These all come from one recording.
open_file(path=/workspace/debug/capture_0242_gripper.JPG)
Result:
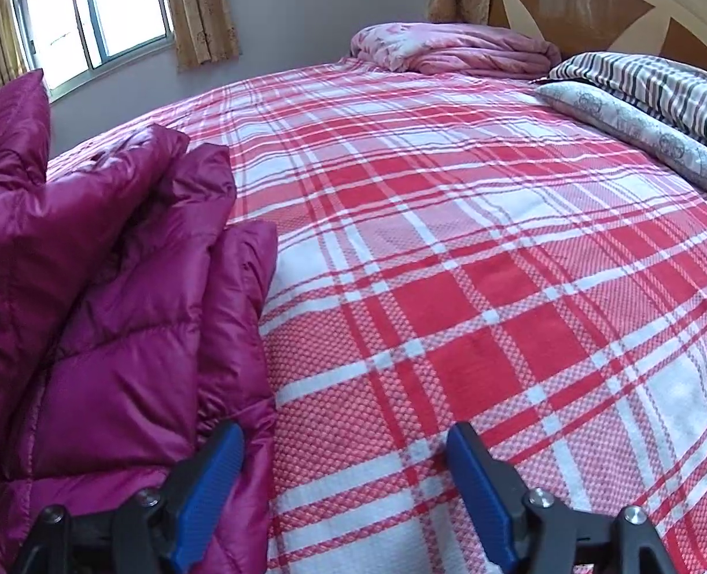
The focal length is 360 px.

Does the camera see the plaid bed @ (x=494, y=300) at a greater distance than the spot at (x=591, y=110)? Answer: no
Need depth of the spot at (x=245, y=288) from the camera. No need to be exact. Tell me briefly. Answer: 139 millimeters.
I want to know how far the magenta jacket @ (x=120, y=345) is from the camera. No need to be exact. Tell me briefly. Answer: 114 millimeters or so.
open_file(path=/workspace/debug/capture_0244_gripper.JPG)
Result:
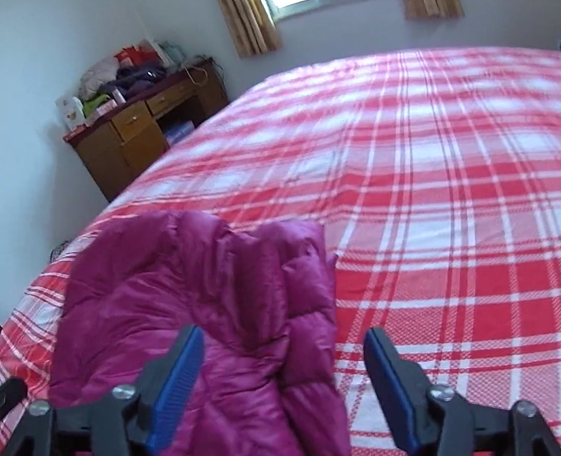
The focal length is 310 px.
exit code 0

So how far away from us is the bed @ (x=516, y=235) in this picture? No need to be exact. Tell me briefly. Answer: Roughly 231 millimeters.
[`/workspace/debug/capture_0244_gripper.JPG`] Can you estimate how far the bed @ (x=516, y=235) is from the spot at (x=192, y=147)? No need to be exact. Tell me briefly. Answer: Around 748 millimeters.
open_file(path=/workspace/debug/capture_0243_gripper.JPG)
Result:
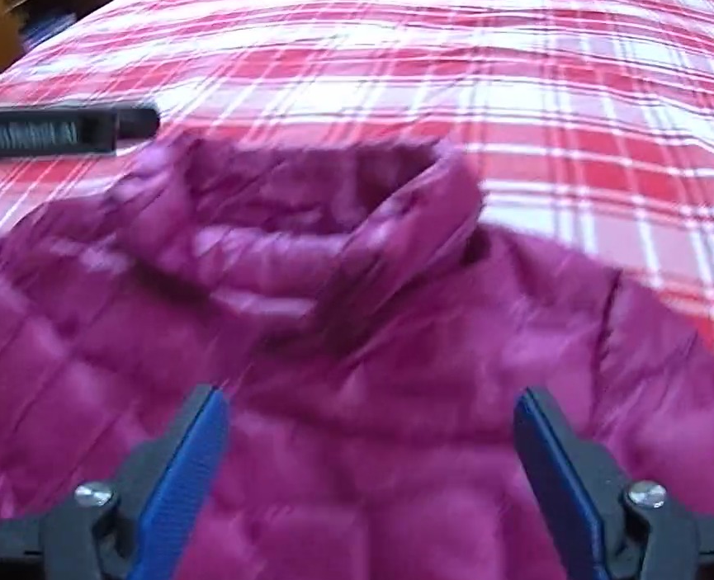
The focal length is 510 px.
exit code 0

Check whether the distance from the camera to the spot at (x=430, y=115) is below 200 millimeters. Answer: no
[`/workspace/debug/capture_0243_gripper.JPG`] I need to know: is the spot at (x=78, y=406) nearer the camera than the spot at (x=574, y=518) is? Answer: no
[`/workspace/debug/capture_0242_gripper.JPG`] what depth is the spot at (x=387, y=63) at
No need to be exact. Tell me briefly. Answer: Somewhere near 786 millimeters.
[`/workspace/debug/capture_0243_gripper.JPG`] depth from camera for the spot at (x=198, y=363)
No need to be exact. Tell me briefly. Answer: Depth: 231 millimeters.
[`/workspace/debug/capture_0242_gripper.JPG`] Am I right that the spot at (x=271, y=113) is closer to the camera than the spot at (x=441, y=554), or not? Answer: no
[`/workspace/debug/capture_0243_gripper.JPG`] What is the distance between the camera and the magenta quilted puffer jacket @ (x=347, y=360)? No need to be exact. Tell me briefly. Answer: Looks like 214 millimeters.
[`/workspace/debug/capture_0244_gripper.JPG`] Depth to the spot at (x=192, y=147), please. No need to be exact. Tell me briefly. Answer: That's 785 millimeters.
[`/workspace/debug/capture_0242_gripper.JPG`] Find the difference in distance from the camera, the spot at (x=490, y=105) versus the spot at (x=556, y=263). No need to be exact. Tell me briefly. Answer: It's 296 millimeters deeper.
